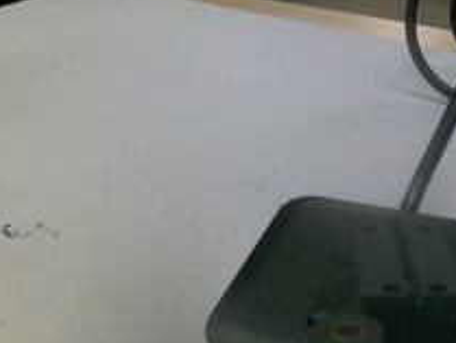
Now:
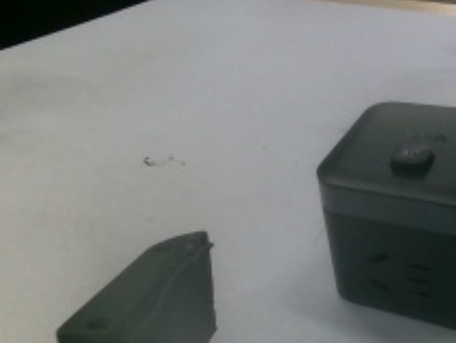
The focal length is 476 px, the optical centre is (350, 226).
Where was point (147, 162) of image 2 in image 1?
[7, 232]
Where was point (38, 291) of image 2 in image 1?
out of view
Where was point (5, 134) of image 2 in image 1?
out of view
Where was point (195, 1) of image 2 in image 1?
[89, 1]
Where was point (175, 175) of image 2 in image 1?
[43, 253]
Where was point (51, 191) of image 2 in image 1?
out of view
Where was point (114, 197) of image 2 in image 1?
out of view
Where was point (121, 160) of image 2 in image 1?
out of view
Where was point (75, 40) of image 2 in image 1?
out of view
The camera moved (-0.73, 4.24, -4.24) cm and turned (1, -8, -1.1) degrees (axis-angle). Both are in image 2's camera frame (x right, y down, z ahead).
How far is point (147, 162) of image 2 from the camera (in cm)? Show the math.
Match in image 1: (7, 232)
Lens distortion: small
Corrected for the turn = (7, 232) rotated by (-1, 8, 1.1) degrees = (99, 234)
Parallax in y = 234 − 162 = 72 px
Pixels from centre = 234 − 226 = 8 px
Depth = (focal length × move down − pixels from centre × move ahead) ÷ parallax = (476 × 4.24 − 8 × (-4.24)) ÷ 72 = (2018.24 − (-33.92)) ÷ 72 = 2052.16 ÷ 72 = 28.5 cm
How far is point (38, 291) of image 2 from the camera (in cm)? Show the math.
Match in image 1: out of view, so can't triangulate
Estimated depth ≈ 20.8 cm
